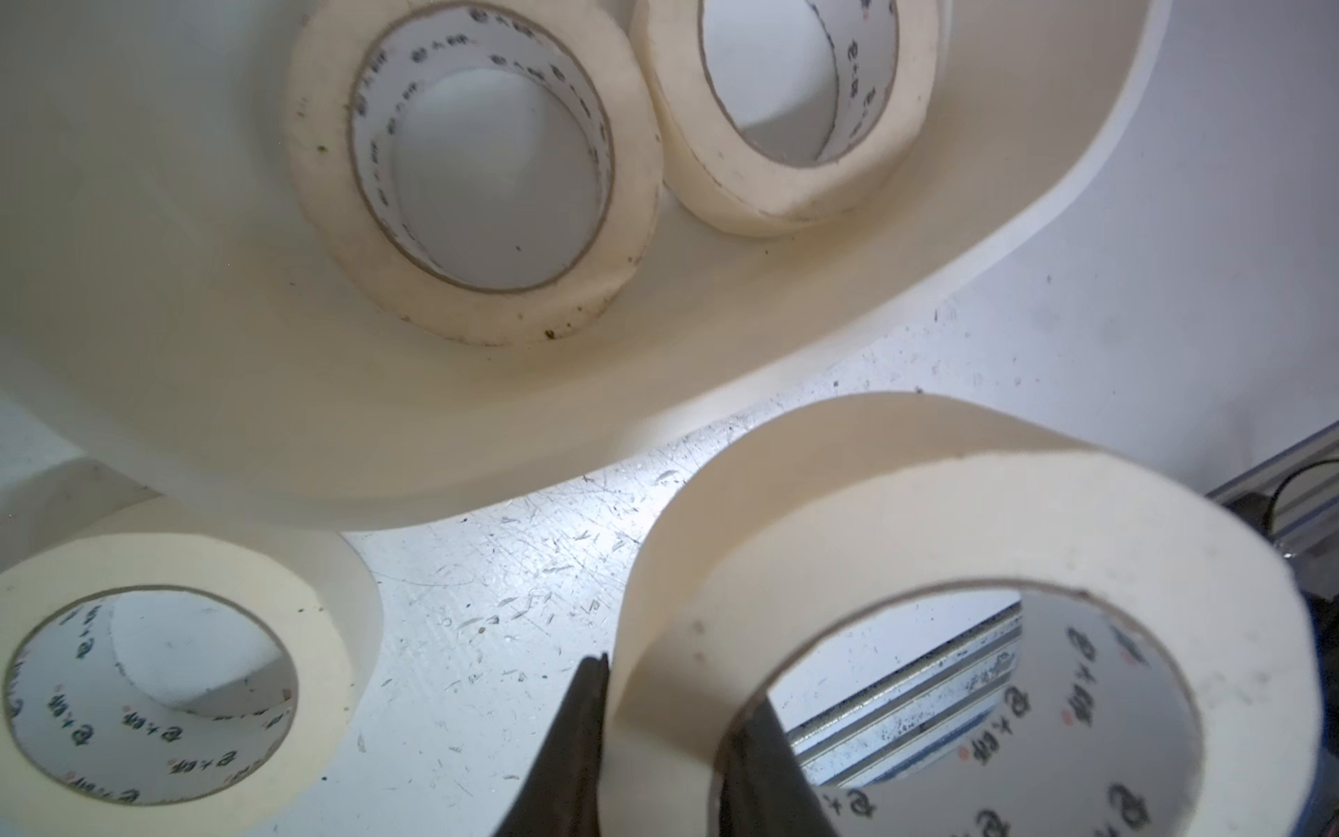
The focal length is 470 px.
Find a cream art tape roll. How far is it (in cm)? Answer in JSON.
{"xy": [374, 50], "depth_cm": 13.7}
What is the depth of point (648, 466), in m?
0.22
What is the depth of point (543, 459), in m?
0.12
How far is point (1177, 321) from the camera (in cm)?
29.2
